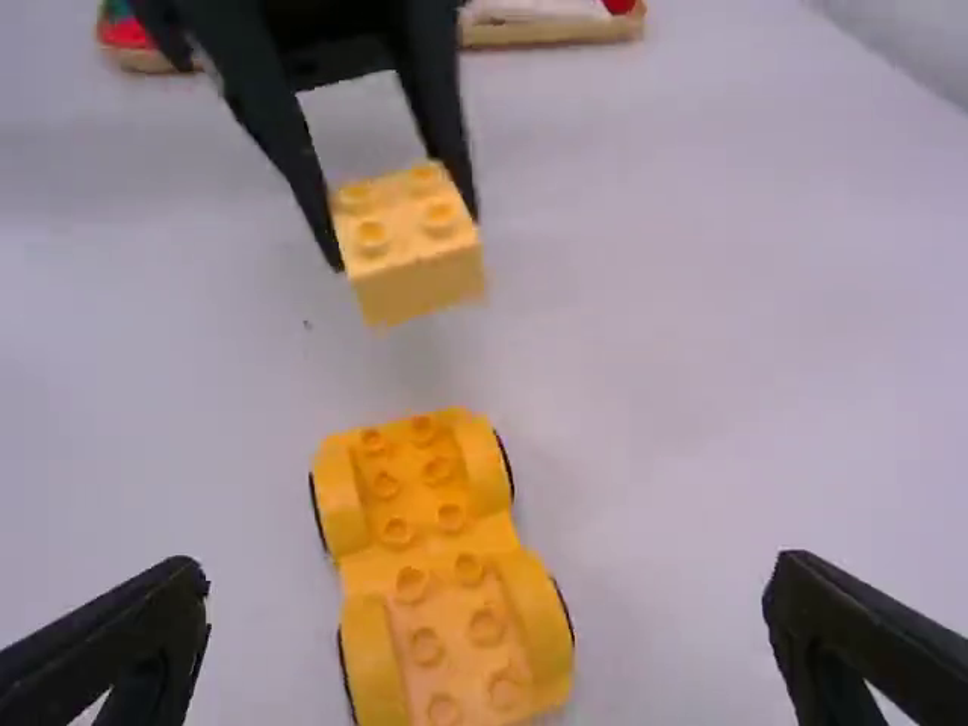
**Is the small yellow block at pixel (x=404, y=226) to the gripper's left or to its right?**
Left, no doubt.

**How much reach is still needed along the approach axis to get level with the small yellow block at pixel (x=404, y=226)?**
Something like 0.072 m.

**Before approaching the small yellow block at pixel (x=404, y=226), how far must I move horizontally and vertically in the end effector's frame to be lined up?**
The gripper should go 0.020 m to the left and 0.042 m up.

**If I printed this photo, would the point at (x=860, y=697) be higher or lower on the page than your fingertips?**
The point at (x=860, y=697) is lower in the photo.

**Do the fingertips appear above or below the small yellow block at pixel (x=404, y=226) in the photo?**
The fingertips appear below the small yellow block at pixel (x=404, y=226) in the photo.

